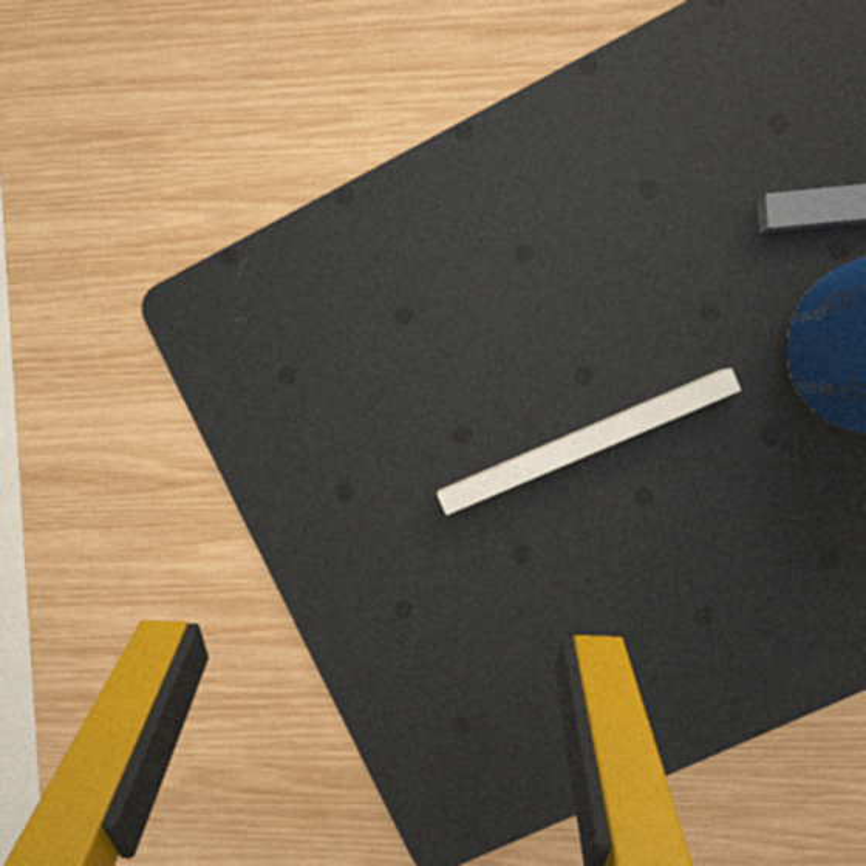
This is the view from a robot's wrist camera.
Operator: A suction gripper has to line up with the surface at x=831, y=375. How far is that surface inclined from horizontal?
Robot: 90°
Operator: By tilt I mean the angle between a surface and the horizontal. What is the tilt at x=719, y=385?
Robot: 1°
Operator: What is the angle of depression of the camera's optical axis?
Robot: 86°
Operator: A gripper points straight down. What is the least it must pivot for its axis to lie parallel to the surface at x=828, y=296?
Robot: 0°
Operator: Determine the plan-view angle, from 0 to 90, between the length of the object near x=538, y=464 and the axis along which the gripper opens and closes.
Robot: 25°
